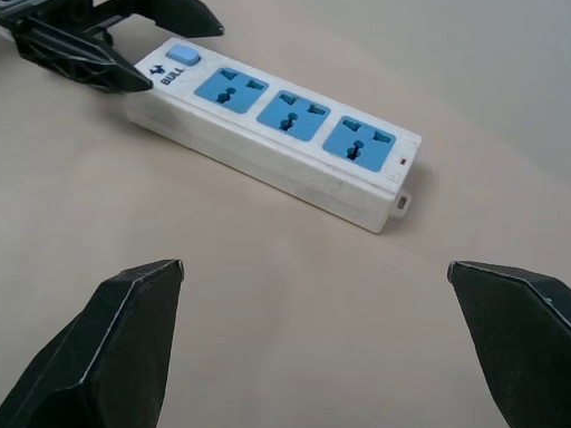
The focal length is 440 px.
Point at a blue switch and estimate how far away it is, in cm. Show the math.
Location: (184, 55)
Edges: (171, 49), (200, 61)
Span in the image = √((200 - 171)² + (61 - 49)²) = 31 px
Physical span ≈ 2.0 cm
Depth = focal length · physical span / span in the image = 440 · 2.0 / 31 = 28.4 cm
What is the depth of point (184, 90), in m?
0.255
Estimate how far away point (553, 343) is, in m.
0.067
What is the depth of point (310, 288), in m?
0.231
